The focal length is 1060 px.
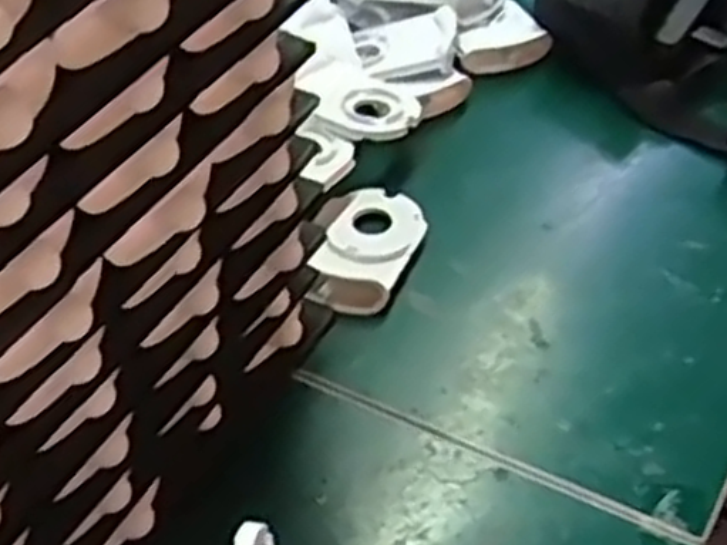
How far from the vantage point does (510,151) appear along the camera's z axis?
63.2 centimetres

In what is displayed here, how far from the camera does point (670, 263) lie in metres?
0.55

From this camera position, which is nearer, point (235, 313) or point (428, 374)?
point (235, 313)

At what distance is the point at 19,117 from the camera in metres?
0.28

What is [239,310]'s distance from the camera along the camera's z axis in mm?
457

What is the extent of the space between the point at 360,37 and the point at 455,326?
242 mm

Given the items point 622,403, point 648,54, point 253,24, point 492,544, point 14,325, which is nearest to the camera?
point 14,325

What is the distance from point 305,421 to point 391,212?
0.470ft

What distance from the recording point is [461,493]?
17.94 inches

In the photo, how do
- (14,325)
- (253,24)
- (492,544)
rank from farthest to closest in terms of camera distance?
(492,544) → (253,24) → (14,325)

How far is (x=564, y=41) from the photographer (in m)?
0.67

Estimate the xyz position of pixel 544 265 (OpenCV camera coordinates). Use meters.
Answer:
(0.093, -0.003, 0.551)

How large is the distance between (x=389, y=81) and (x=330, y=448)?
0.819 ft

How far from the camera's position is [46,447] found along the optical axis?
0.37m

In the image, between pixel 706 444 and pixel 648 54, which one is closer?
pixel 706 444

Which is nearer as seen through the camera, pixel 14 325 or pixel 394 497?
pixel 14 325

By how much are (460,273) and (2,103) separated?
31.1 cm

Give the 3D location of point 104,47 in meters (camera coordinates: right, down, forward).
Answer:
(-0.076, -0.065, 0.311)

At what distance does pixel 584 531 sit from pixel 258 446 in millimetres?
146

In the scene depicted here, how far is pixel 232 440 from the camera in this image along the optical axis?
1.525 ft

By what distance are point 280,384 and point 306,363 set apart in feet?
0.08

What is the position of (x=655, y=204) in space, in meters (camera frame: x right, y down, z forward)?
(0.161, -0.037, 0.591)

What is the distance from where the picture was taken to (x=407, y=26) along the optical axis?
67.6 centimetres
